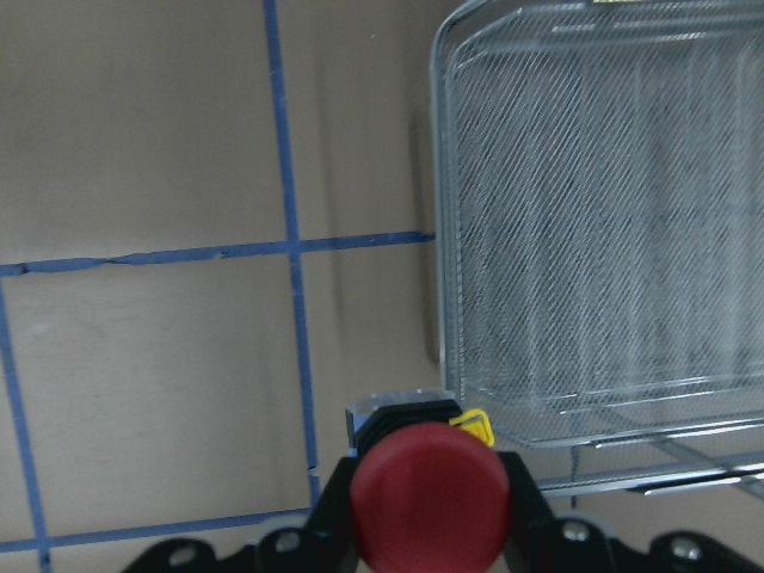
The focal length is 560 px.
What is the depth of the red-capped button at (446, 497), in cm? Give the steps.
Actual size ~ 3.8 cm
Opposite edges: (351, 497), (509, 497)
Size in the image = 509 - 351 = 158 px
Depth = focal length * actual size / size in the image = 560 * 3.8 / 158 = 13.5 cm
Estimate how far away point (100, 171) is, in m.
0.434
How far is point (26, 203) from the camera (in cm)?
43.4
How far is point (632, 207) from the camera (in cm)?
45.5
